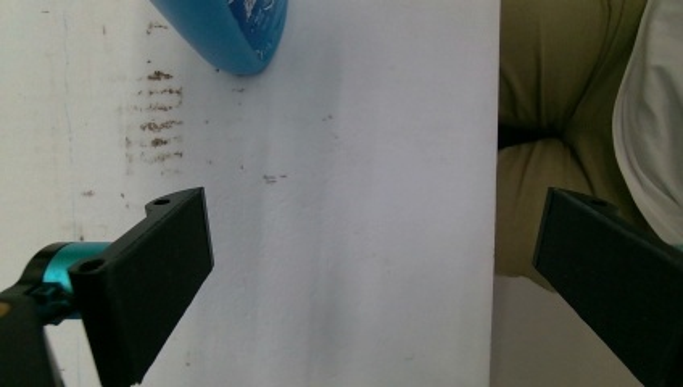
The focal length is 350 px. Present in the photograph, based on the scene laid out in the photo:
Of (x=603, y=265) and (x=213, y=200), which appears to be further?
(x=213, y=200)

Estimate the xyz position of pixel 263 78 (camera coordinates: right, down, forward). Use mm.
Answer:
(-55, -80, 243)

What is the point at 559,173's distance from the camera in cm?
38.7

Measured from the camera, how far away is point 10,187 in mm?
239

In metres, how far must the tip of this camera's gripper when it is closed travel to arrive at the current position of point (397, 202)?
0.141

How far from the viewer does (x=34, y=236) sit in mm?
241

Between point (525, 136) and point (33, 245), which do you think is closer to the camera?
point (33, 245)

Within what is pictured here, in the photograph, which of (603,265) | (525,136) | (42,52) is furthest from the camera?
(525,136)

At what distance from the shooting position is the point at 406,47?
0.247 m

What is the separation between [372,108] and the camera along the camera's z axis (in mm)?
248

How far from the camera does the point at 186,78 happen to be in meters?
0.241

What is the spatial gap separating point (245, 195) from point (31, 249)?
15.3 cm

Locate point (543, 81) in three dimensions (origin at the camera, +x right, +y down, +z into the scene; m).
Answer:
(0.227, -0.126, 0.391)

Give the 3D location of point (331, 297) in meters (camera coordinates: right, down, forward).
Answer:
(-0.008, 0.075, 0.253)

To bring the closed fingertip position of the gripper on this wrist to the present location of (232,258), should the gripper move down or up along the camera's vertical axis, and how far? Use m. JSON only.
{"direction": "down", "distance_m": 0.039}

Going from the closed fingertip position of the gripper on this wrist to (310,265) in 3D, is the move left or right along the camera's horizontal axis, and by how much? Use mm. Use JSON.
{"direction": "left", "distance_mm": 32}

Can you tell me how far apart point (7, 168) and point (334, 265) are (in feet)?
0.769

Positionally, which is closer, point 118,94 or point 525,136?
point 118,94

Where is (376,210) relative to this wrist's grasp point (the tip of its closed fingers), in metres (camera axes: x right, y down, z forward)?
(0.015, 0.005, 0.138)

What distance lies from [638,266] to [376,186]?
0.611ft

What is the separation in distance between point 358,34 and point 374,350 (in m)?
0.228

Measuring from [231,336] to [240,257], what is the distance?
5.8 centimetres

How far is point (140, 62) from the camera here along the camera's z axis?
0.784ft

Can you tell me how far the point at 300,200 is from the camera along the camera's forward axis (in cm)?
24.8

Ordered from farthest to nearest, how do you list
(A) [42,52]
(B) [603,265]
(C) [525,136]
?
(C) [525,136], (A) [42,52], (B) [603,265]

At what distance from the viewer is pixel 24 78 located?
236mm

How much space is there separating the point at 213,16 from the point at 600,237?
163 mm
